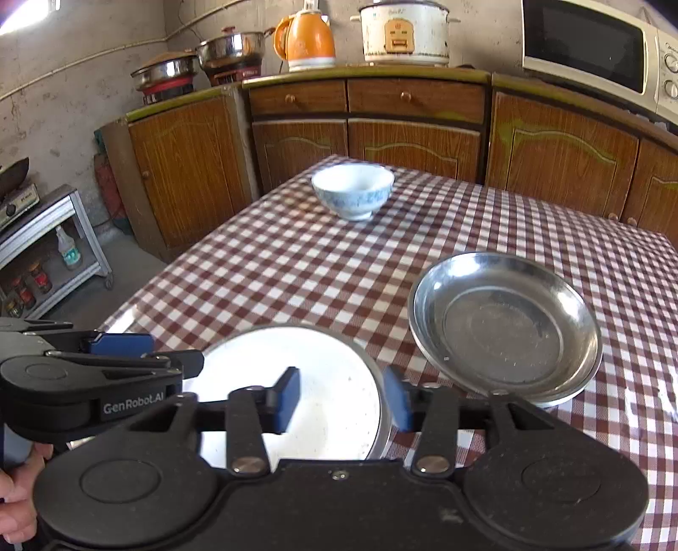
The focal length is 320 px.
Query: How far would I have to move to get from the orange kettle @ x=307, y=40 to the spot at pixel x=565, y=207 in a straight line?
Result: 35.7 in
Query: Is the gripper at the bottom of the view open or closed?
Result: Open.
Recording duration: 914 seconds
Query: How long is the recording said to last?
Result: The recording is said to last 914 seconds.
Query: Taking 20 in as the threshold, is the orange kettle @ x=307, y=40 beyond it from the camera? True or false?
Result: true
Query: Which is nearer to the camera, would you say: the rice cooker @ x=405, y=34 or the empty stainless steel dish @ x=504, y=326?
Result: the empty stainless steel dish
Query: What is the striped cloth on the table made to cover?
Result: The table, but its cloth is checked, not striped.
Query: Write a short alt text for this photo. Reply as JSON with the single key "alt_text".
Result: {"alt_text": "A black gripper over a table with a checked cloth, a bowl and metal dishes in a kitchen"}
